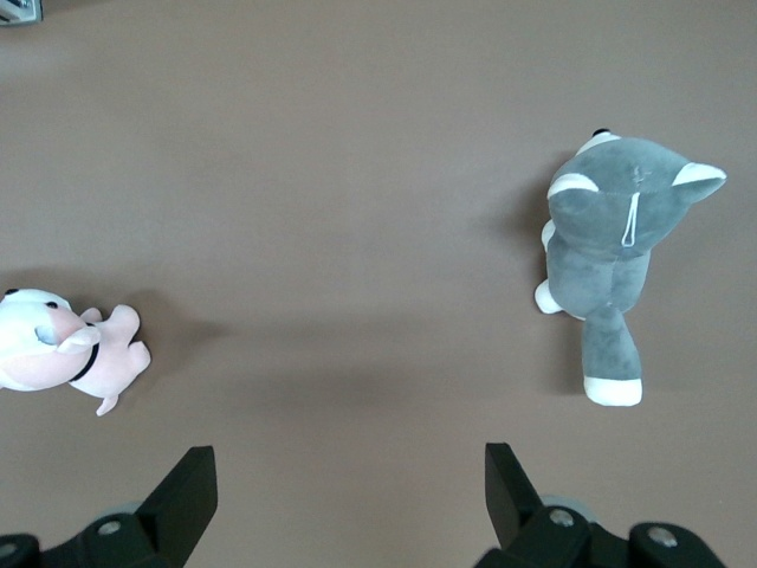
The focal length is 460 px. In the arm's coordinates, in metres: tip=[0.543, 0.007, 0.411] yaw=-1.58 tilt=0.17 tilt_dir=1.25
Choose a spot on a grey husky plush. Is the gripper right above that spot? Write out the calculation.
Grey husky plush: at (621, 194)
Where the gripper would land: (423, 311)
Gap right in the image ~ 0.180 m
Gap up in the image ~ 0.120 m
Image right, in the arm's axes = (cos(yaw), sin(yaw)) = (cos(-1.58), sin(-1.58)) = (-0.009, -1.000)
Image up, in the arm's axes = (-sin(yaw), cos(yaw)) = (1.000, -0.009)
Move = gap right * image right + gap up * image up = 0.180 * (-0.009, -1.000) + 0.120 * (1.000, -0.009) = (0.118, -0.181) m
Goal = tip + move = (0.543, 0.007) + (0.118, -0.181) = (0.661, -0.174) m
Length of the move = sqrt(0.118**2 + (-0.181)**2) = 0.216 m
Lined up (within 0.02 m)? 0.216 >= 0.02, so no
